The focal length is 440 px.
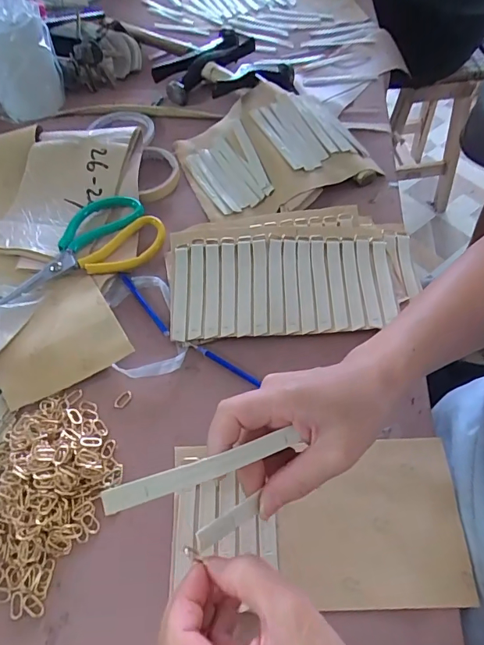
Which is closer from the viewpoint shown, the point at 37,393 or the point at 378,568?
the point at 378,568

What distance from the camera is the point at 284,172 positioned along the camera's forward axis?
0.510m

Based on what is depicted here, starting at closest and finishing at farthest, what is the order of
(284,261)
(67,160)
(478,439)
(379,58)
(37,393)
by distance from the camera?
(478,439)
(37,393)
(284,261)
(67,160)
(379,58)

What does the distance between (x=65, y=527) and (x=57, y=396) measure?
4.51 inches

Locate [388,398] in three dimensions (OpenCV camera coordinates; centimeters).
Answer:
(9.3, 4.8, 27.8)

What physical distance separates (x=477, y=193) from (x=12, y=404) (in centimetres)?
143.5

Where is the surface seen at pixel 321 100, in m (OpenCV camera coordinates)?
(0.109, -0.305, 0.602)

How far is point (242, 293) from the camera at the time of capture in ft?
1.419

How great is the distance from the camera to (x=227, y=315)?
423 millimetres

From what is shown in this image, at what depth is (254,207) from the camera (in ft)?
1.680

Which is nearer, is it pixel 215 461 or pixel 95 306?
pixel 215 461

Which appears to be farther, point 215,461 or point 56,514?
point 56,514

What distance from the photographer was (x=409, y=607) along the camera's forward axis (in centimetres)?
30.9

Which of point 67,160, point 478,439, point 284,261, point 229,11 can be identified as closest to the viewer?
point 478,439

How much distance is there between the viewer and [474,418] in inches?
14.76

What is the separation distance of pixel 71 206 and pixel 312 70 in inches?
15.95

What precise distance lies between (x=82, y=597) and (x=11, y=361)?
0.209m

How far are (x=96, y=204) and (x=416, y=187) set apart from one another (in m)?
1.186

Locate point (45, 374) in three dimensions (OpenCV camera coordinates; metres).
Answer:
(-0.182, 0.048, 0.405)

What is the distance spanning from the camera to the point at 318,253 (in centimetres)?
44.7

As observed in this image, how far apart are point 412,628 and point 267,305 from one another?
0.275 metres

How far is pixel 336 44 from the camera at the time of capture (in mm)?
678

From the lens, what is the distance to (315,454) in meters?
0.259
